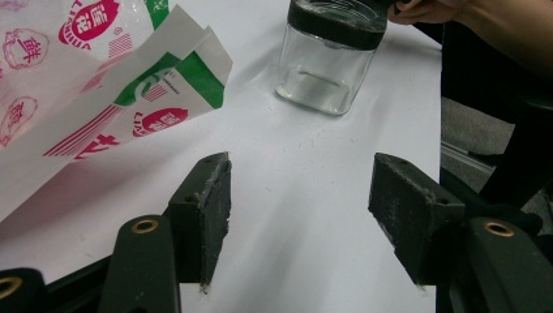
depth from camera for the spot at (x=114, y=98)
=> Around 4 in
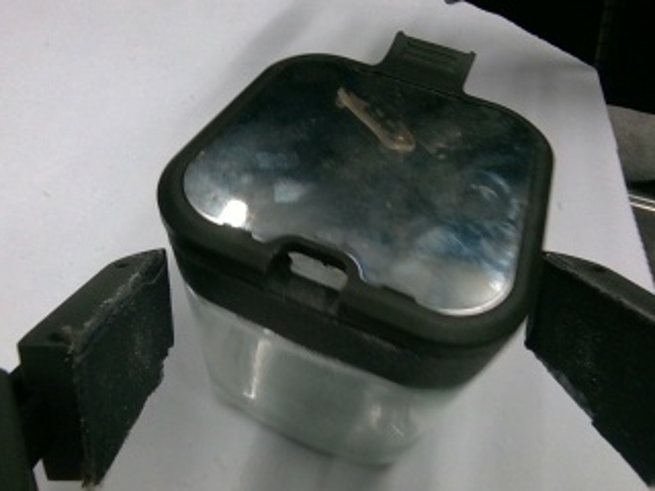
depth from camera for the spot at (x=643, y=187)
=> Around 48 in
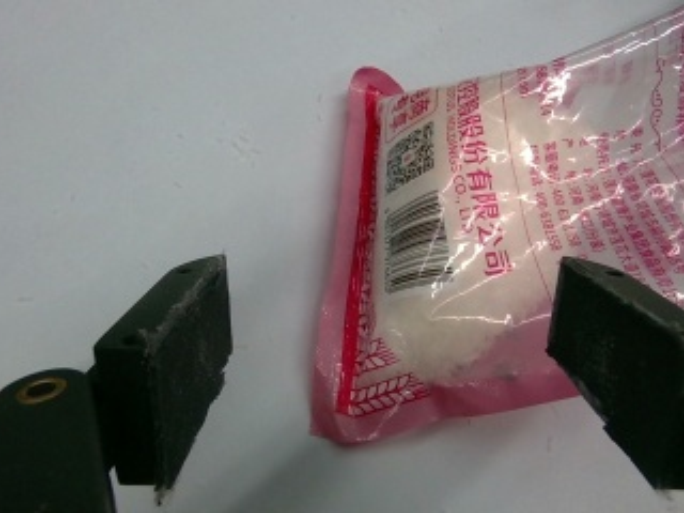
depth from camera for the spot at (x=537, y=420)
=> Around 6 in
